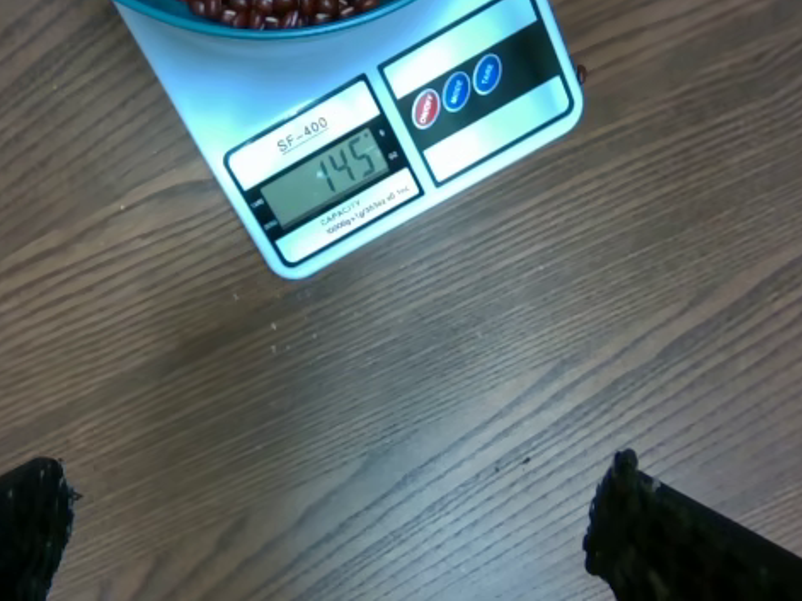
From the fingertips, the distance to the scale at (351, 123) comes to 17.1 cm.
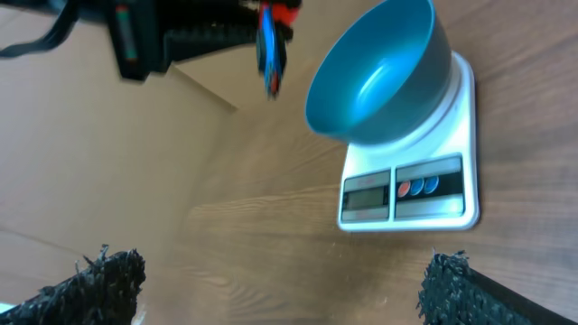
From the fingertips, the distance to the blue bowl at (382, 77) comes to 32.8 cm.
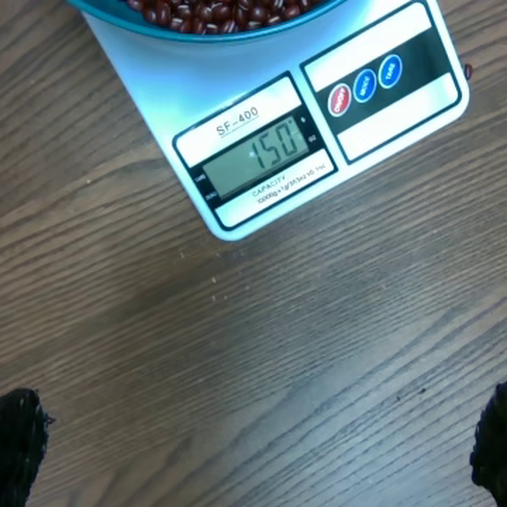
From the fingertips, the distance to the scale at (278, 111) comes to 17.1 cm.
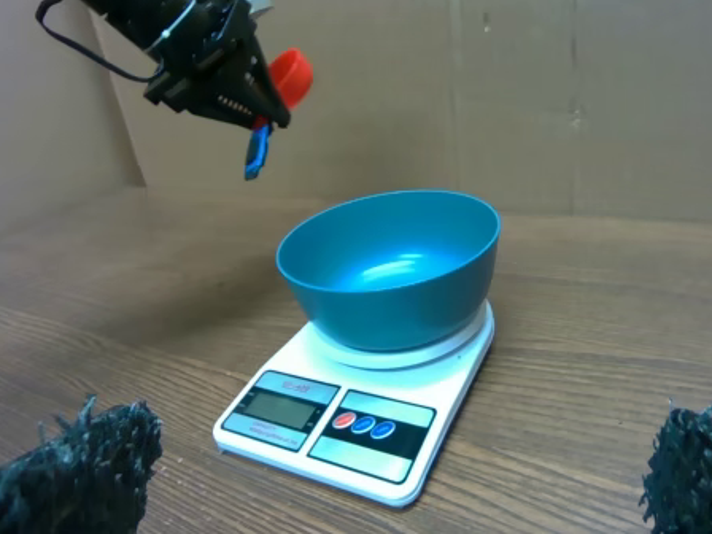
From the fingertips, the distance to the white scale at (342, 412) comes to 26.2 cm.
